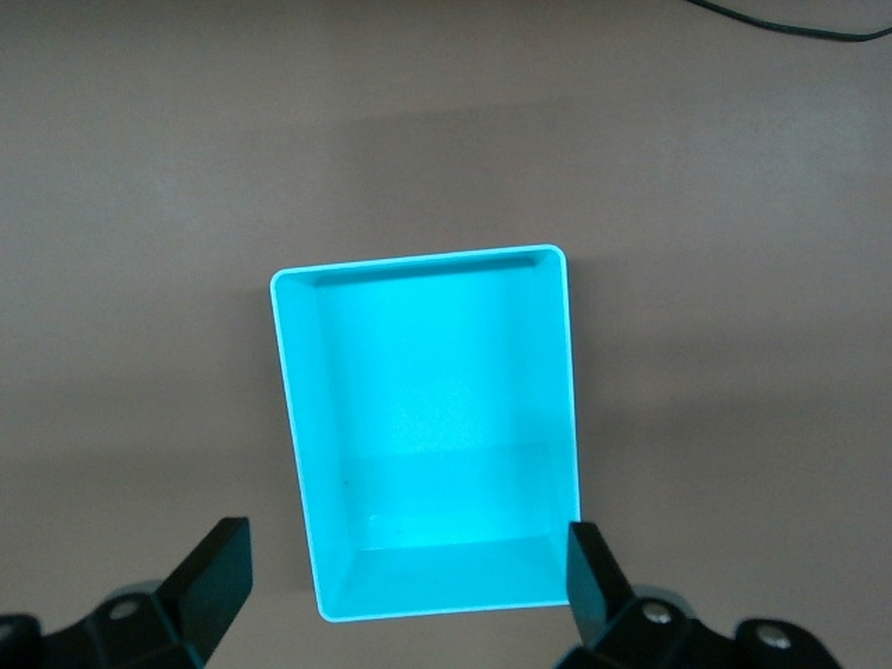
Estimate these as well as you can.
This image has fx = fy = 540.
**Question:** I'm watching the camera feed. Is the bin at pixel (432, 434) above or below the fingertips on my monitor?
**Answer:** Above.

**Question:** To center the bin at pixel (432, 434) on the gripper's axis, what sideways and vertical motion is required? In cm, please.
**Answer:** Left: 0.2 cm, down: 8.0 cm.

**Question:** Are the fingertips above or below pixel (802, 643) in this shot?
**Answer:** Above.

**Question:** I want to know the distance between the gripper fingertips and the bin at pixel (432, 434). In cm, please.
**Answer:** 37.6 cm.

